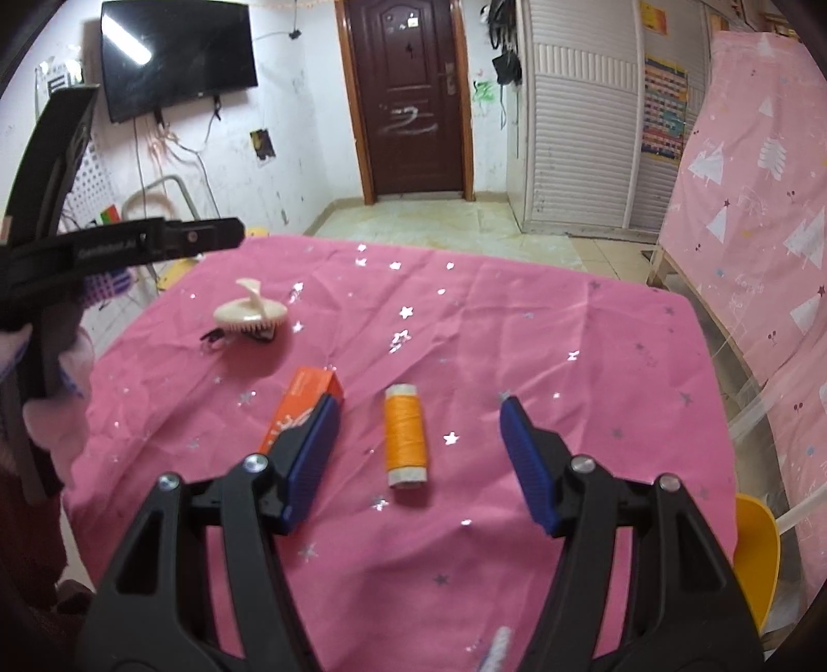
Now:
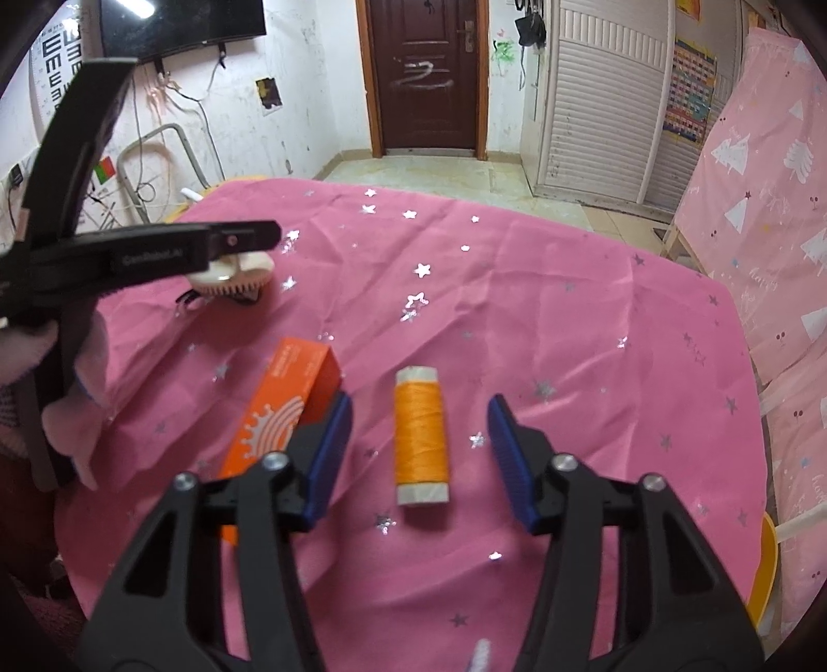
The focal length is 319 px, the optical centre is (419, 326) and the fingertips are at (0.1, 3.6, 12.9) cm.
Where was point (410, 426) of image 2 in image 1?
[396, 426]
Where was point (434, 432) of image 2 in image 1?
[414, 430]
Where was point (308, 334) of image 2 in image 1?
[316, 366]
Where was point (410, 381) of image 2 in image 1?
[395, 394]
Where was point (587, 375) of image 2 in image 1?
[543, 384]
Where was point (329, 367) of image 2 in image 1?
[334, 387]
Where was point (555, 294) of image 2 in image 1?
[516, 322]
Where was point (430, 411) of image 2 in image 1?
[411, 415]
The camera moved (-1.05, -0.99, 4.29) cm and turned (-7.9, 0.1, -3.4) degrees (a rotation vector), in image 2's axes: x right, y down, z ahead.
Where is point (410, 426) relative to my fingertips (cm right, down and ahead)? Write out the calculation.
Same point in image 1: (396, 426)
Lens distortion: small
With the camera's turn undone = (396, 426) rotated by (7.9, -0.1, 3.4) degrees = (392, 378)
Shift in y = 378 - 426 = -48 px
Pixels from centre = 378 - 326 = 52 px
Depth = (focal length · move down - pixels from centre · move ahead) / shift = (319 · (-0.99) - 52 · 4.29) / (-48) = (-315.81 - 223.08) / (-48) = -538.89 / (-48) = 11.2 cm
Right of the camera = (x - centre x) · depth / focal length = (410 - 419) · 11.2 / 319 = -0.3 cm
Down from the camera = (y - centre y) · depth / focal length = (426 - 326) · 11.2 / 319 = 3.5 cm
Offset = (right, down, depth) - fingertips = (-0.3, 3.5, 11.2) - (0.1, 3.6, 12.9) = (-0.4, -0.1, -1.7) cm
If I closed now, would that point be between the fingertips? yes
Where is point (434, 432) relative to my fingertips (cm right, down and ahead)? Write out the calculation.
Same point in image 1: (414, 430)
Lens distortion: small
With the camera's turn undone = (414, 430) rotated by (7.9, -0.1, 3.4) degrees = (409, 383)
Shift in y = 383 - 432 = -49 px
Pixels from centre = 383 - 326 = 57 px
Depth = (focal length · move down - pixels from centre · move ahead) / shift = (319 · (-0.99) - 57 · 4.29) / (-49) = (-315.81 - 244.53) / (-49) = -560.34 / (-49) = 11.4 cm
Right of the camera = (x - centre x) · depth / focal length = (434 - 419) · 11.4 / 319 = 0.5 cm
Down from the camera = (y - centre y) · depth / focal length = (432 - 326) · 11.4 / 319 = 3.8 cm
Offset = (right, down, depth) - fingertips = (0.5, 3.8, 11.4) - (0.1, 3.6, 12.9) = (0.4, 0.2, -1.5) cm
If I closed now, would that point be between the fingertips? yes
